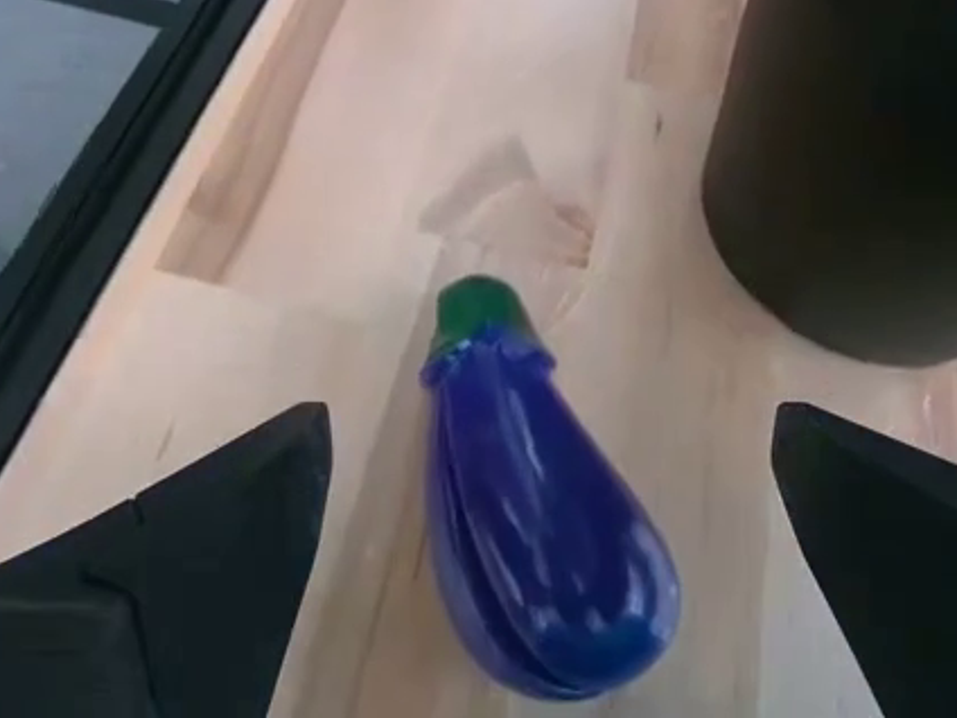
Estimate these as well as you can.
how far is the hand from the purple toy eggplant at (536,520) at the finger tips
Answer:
0.6 inches
